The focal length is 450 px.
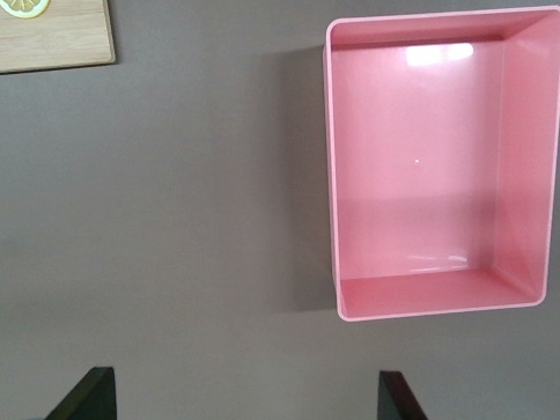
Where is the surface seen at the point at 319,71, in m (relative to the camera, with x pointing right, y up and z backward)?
(0.048, 0.168, -0.543)

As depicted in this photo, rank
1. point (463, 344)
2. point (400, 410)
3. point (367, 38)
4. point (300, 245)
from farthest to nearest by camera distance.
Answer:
point (463, 344)
point (300, 245)
point (367, 38)
point (400, 410)

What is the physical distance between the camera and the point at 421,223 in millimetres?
589

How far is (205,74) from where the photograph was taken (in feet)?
1.768

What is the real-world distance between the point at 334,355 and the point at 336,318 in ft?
0.188

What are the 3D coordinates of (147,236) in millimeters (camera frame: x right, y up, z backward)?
(-172, -35, -581)

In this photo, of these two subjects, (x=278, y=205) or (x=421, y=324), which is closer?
(x=278, y=205)

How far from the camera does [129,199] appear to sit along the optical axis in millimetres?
570

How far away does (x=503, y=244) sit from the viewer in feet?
1.900

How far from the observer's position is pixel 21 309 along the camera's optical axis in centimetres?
59.8

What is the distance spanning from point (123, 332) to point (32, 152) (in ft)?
0.863

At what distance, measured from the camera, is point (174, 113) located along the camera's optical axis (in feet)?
1.798

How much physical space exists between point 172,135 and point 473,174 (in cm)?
38.5

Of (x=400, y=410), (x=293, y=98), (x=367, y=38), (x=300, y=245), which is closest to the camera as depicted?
(x=400, y=410)

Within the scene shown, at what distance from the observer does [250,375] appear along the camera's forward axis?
2.071 ft

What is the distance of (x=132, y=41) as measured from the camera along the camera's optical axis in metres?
0.528

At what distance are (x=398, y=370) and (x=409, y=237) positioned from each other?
0.199 meters

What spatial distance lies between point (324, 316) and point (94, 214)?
13.12 inches

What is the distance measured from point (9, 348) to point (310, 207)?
0.457m

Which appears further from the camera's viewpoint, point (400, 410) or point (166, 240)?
point (166, 240)

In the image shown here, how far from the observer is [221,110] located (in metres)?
0.549

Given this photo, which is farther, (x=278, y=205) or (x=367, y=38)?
(x=278, y=205)

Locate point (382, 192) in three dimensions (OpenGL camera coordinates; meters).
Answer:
(0.132, 0.022, -0.578)
